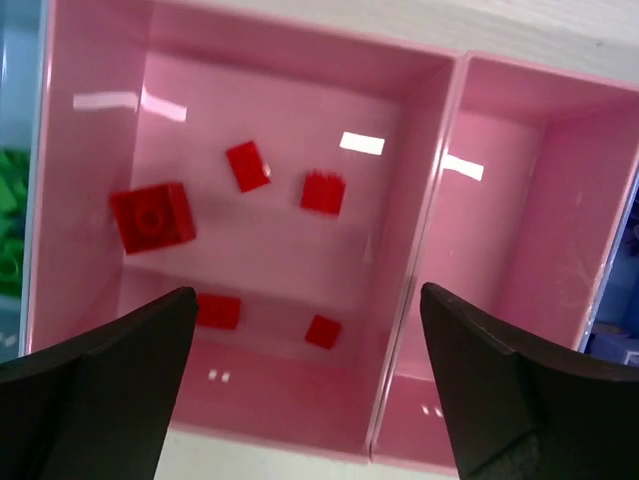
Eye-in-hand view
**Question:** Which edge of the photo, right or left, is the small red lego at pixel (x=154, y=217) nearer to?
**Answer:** left

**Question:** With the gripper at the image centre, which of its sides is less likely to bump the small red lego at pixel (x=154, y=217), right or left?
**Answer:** right

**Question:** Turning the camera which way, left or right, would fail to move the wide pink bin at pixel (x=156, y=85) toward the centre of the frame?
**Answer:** right

